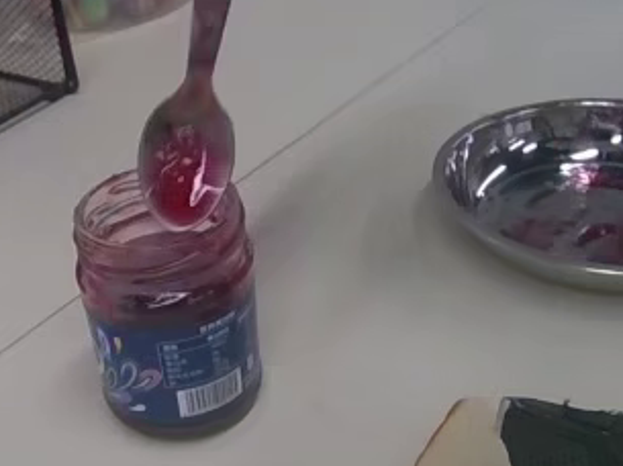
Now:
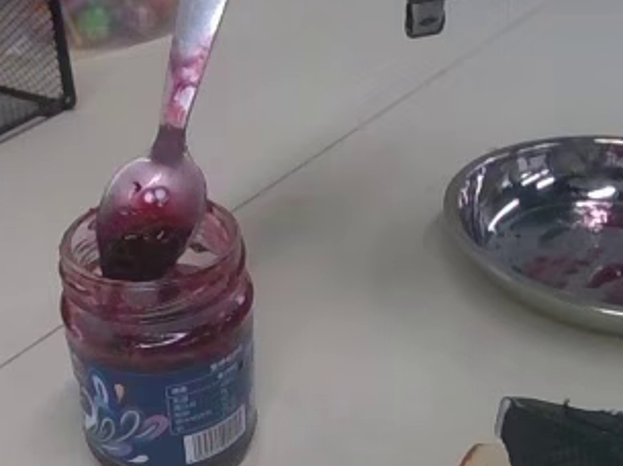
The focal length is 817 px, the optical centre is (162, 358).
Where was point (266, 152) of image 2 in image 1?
[264, 127]
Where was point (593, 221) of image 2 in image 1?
[580, 182]
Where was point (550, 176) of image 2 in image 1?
[534, 141]
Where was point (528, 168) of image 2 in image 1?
[514, 134]
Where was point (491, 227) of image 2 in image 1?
[479, 193]
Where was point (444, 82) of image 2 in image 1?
[438, 51]
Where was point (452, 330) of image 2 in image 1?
[442, 292]
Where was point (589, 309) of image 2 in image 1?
[574, 268]
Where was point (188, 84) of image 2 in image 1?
moved
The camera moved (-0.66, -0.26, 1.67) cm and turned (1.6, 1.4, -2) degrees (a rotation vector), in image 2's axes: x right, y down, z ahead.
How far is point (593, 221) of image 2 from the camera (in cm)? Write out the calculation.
Same point in image 1: (580, 182)
Lens distortion: small
With the camera's turn undone = (580, 182) rotated by (-1.6, -1.4, 2) degrees = (558, 222)
Parallax in x = 558 − 593 = -35 px
Pixels from centre = 558 − 162 = 396 px
Depth = (focal length × move right − pixels from centre × move ahead) / parallax = (817 × (-0.66) − 396 × 1.67) / (-35) = (-539.22 − 661.32) / (-35) = -1200.54 / (-35) = 34.3 cm
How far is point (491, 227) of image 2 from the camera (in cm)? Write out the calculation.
Same point in image 1: (479, 193)
Lens distortion: small
With the camera's turn undone = (479, 193) rotated by (-1.6, -1.4, 2) degrees = (460, 229)
Parallax in x = 460 − 491 = -31 px
Pixels from centre = 460 − 162 = 298 px
Depth = (focal length × move right − pixels from centre × move ahead) / parallax = (817 × (-0.66) − 298 × 1.67) / (-31) = (-539.22 − 497.66) / (-31) = -1036.88 / (-31) = 33.4 cm
